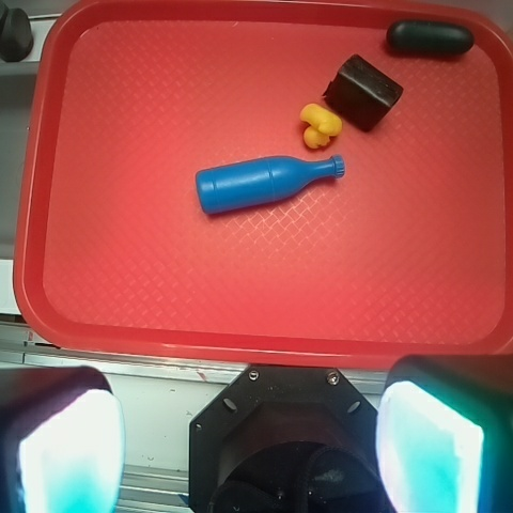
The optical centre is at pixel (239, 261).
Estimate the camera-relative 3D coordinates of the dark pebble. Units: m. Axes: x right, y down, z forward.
[0.173, -0.203, 0.303]

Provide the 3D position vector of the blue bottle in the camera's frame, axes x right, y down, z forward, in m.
[0.021, -0.065, 0.287]

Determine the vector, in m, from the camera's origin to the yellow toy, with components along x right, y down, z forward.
[0.069, -0.117, 0.300]

